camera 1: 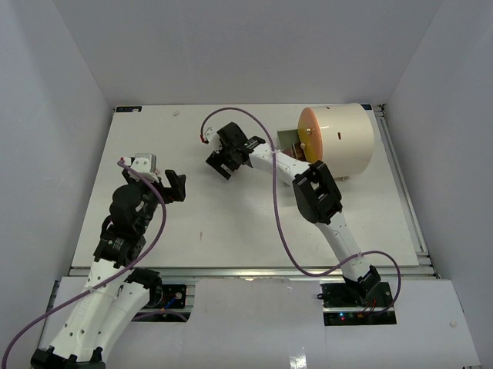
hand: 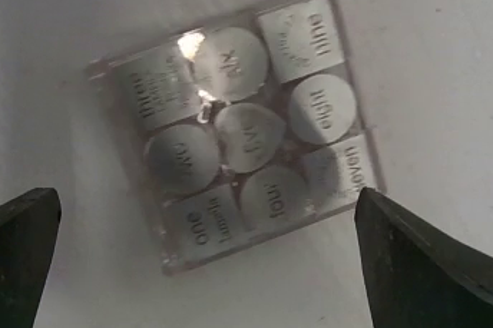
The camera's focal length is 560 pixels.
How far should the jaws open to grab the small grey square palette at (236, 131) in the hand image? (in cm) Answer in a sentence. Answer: The small grey square palette at (236, 131) in the hand image is approximately 7.0 cm in width.
